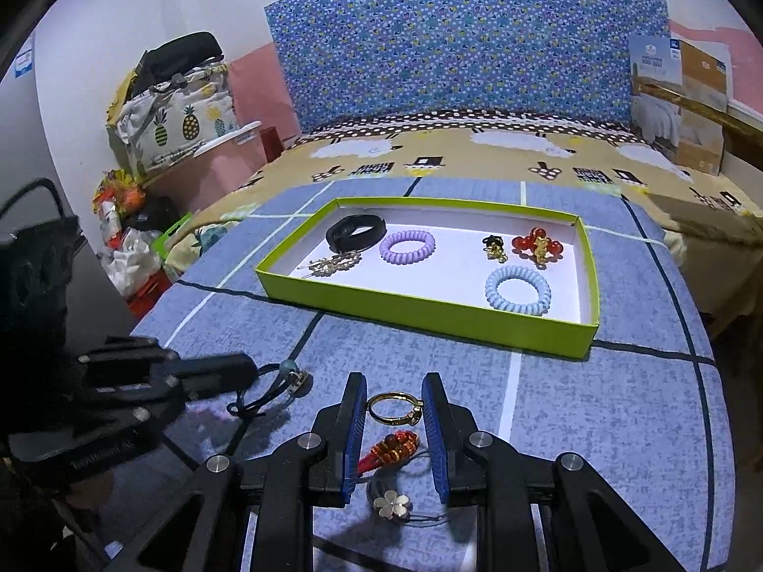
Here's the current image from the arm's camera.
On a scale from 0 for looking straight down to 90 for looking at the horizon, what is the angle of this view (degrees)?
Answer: 51
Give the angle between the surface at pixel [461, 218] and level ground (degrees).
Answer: 76
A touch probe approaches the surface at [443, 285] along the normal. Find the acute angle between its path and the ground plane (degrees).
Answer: 89
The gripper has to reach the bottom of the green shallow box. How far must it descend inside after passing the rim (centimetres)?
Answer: 3.0
